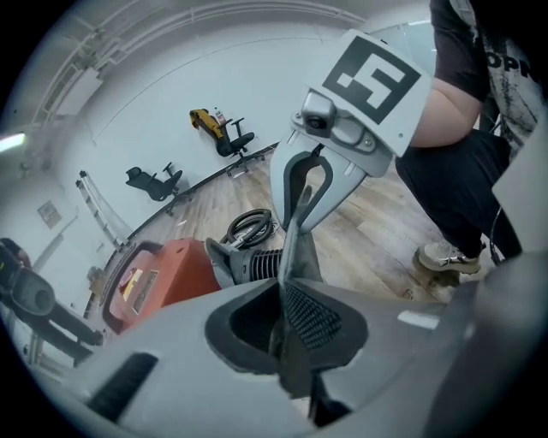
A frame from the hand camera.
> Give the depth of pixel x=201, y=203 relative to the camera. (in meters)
approximately 1.748 meters
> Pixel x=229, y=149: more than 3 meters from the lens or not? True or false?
false
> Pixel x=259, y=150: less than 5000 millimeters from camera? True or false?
true
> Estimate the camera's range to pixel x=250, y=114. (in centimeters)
approximately 210.0 centimeters
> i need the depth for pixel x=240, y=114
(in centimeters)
approximately 204.4 centimeters
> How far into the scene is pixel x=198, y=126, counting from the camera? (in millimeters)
approximately 1857 millimeters
